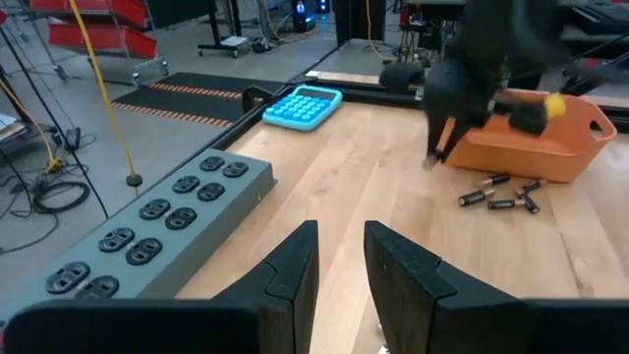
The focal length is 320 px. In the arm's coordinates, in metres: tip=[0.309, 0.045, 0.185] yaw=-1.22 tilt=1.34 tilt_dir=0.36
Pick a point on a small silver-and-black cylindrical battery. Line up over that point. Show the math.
Small silver-and-black cylindrical battery: at (473, 198)
Where the gripper would land: below the picture
Gap right in the picture ≈ 0.181 m
Gap up in the picture ≈ 0.246 m
Picture right, in the arm's axes = (cos(yaw), sin(yaw)) = (cos(-1.22), sin(-1.22)) = (0.344, -0.939)
Picture up, in the arm's axes = (-sin(yaw), cos(yaw)) = (0.939, 0.344)
Move = gap right × picture right + gap up × picture up = 0.181 × (0.344, -0.939) + 0.246 × (0.939, 0.344) = (0.293, -0.085) m
New position = tip + move = (0.309, 0.045) + (0.293, -0.085) = (0.602, -0.040) m
Length of the move = √(0.293² + (-0.085)²) = 0.305 m
Lined up to begin with (within 0.02 m)? 0.305 ≥ 0.02, so no
